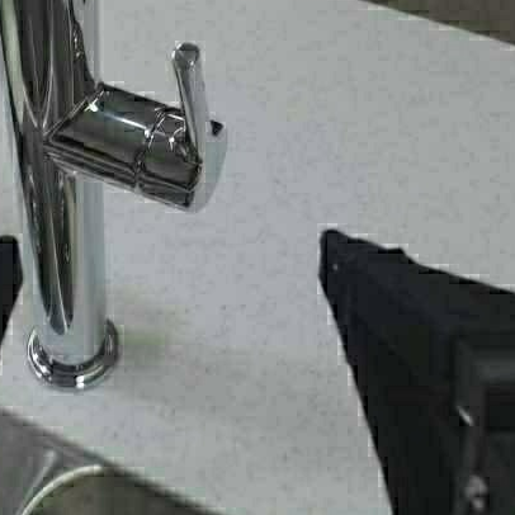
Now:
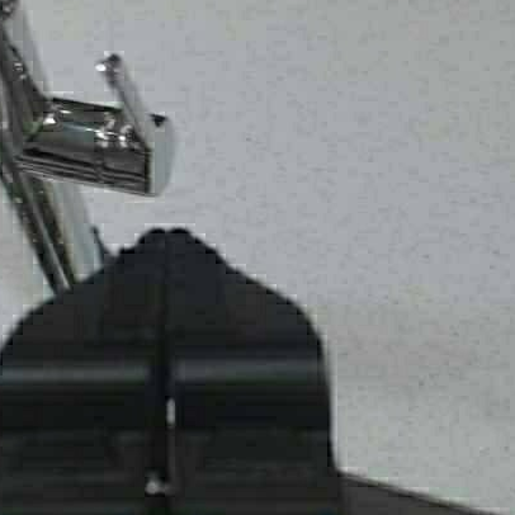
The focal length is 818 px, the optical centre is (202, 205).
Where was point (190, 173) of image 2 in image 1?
[210, 206]
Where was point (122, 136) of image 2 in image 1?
[172, 138]
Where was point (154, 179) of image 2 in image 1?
[196, 193]
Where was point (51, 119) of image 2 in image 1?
[94, 106]
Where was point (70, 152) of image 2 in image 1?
[109, 147]
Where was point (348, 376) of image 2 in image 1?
[352, 454]
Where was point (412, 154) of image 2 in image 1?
[447, 228]
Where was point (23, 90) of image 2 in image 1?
[72, 69]
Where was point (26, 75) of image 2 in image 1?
[80, 53]
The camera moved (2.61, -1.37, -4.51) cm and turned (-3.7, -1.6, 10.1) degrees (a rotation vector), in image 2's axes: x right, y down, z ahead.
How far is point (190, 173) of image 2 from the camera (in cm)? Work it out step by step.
Same point in image 1: (210, 206)
Lens distortion: small
Without the rotation = (210, 206) rotated by (3.7, 1.6, -10.1) degrees = (228, 150)
Disparity in x = 228 - 190 = 38 px
Pixels from centre = 228 - 202 = 26 px
Depth = (focal length * move right - pixels from centre * move ahead) / disparity = (818 * 2.61 - 26 * (-4.51)) / 38 = (2134.98 - (-117.26)) / 38 = 2252.24 / 38 = 59.3 cm
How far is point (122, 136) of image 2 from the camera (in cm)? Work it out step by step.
Same point in image 1: (172, 138)
Lens distortion: small
Without the rotation = (172, 138) rotated by (3.7, 1.6, -10.1) degrees = (179, 89)
Disparity in x = 179 - 122 = 57 px
Pixels from centre = 179 - 202 = -23 px
Depth = (focal length * move right - pixels from centre * move ahead) / disparity = (818 * 2.61 - (-23) * (-4.51)) / 57 = (2134.98 - 103.73) / 57 = 2031.25 / 57 = 35.6 cm
